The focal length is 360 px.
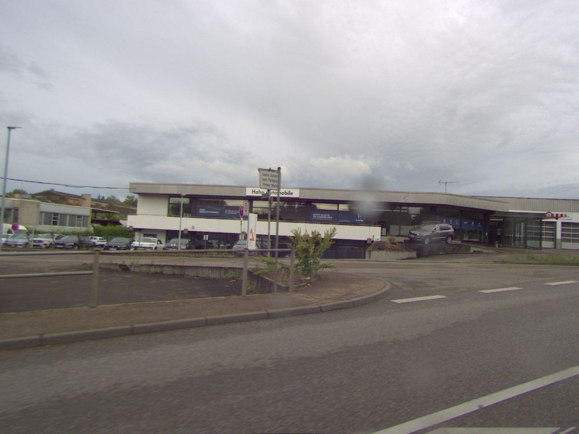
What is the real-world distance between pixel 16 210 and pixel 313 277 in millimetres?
62694

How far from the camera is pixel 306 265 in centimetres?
998

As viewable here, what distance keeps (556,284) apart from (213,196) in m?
37.1

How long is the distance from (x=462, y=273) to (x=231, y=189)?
1059 inches

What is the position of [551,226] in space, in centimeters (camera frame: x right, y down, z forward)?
(3059, 102, 4151)

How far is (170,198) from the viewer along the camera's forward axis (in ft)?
127

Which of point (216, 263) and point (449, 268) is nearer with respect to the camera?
point (449, 268)

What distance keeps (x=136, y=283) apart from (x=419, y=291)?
26.7 ft

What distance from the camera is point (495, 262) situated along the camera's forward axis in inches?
628

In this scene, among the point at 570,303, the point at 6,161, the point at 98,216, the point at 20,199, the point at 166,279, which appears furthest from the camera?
the point at 98,216

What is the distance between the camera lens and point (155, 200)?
3815cm

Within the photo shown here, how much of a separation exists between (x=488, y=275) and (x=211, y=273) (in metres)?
9.10

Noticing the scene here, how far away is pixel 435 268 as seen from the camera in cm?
1328

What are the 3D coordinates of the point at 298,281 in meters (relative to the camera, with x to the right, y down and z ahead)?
(0.20, 1.39, 7.94)

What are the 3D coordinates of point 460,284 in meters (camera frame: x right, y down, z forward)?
(4.39, 1.65, 9.09)

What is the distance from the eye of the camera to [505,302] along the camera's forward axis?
274 inches

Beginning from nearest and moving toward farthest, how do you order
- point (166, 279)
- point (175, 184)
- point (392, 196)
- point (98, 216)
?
1. point (166, 279)
2. point (392, 196)
3. point (175, 184)
4. point (98, 216)

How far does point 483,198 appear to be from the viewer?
1357 inches

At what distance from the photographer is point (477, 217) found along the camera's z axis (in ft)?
120

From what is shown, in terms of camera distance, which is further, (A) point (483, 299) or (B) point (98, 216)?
(B) point (98, 216)

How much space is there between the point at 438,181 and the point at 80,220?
2440 inches

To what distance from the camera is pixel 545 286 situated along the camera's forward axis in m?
8.88

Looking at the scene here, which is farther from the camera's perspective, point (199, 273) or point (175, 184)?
point (175, 184)
